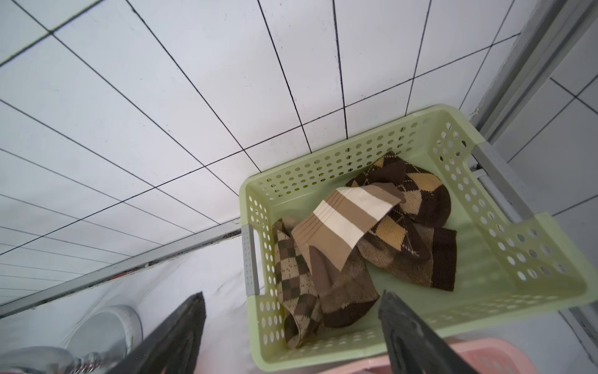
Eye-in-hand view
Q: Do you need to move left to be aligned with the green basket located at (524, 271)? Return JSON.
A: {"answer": false}
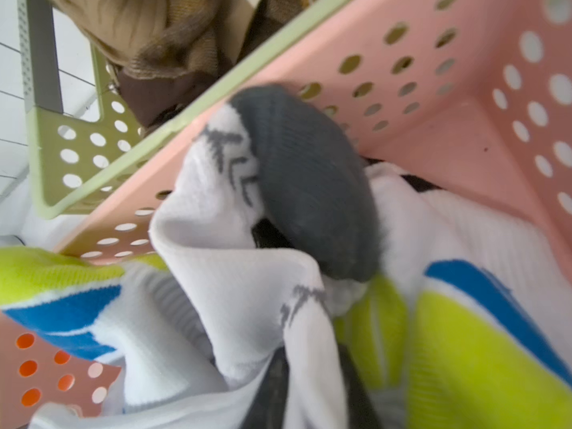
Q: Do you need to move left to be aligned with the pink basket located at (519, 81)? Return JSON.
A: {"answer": false}
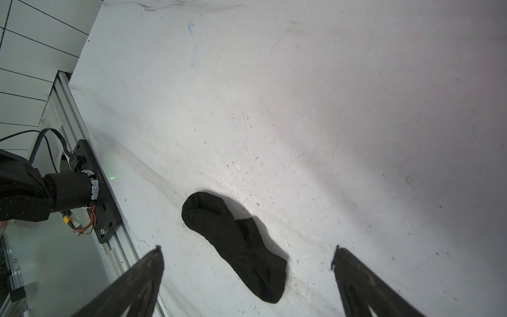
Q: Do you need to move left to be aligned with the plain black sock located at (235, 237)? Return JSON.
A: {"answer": true}
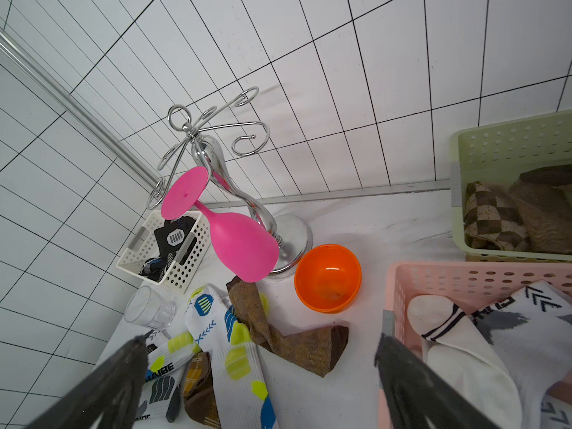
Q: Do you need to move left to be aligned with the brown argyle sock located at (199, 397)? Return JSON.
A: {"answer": true}
